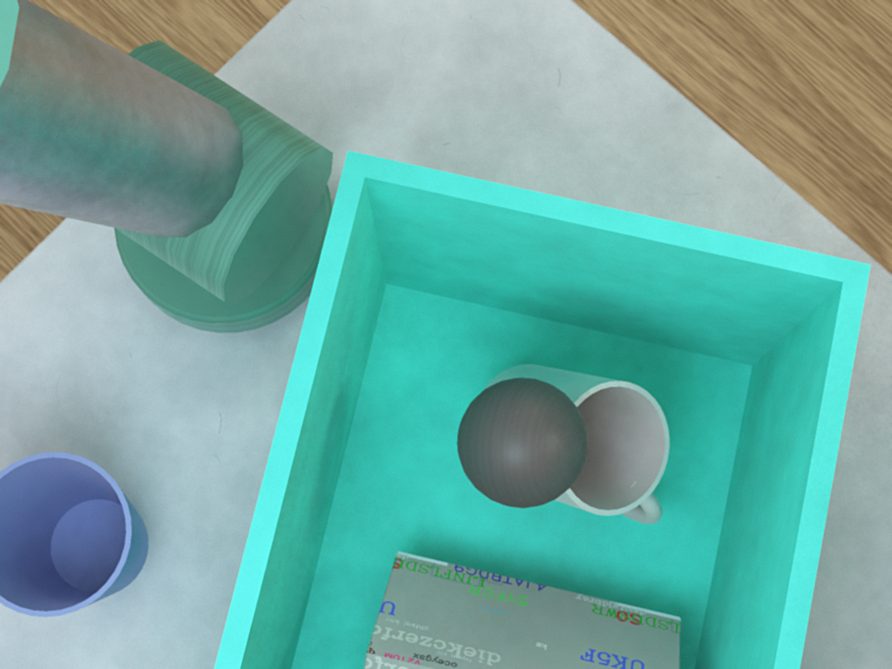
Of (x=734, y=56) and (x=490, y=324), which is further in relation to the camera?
(x=734, y=56)

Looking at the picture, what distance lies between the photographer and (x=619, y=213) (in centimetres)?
69.6

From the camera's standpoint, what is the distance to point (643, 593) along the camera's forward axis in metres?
0.871

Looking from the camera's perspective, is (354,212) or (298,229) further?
(298,229)

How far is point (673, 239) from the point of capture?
27.28 inches

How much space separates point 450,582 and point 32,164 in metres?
0.387

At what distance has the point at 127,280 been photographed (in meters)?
0.918

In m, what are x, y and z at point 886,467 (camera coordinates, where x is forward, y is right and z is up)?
(0.889, 0.274, -0.083)

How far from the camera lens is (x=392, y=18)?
954 mm

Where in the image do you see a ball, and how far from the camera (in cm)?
[522, 442], 70.0 cm

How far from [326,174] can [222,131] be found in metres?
0.107

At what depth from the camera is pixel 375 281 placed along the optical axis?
846mm

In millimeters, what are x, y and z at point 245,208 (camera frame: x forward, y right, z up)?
(751, -105, 66)

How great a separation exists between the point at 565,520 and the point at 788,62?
96.1 centimetres

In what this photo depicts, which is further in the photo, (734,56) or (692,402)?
(734,56)

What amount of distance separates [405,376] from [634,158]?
20.7 cm

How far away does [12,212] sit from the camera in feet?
5.390

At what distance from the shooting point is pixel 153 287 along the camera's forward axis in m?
0.881
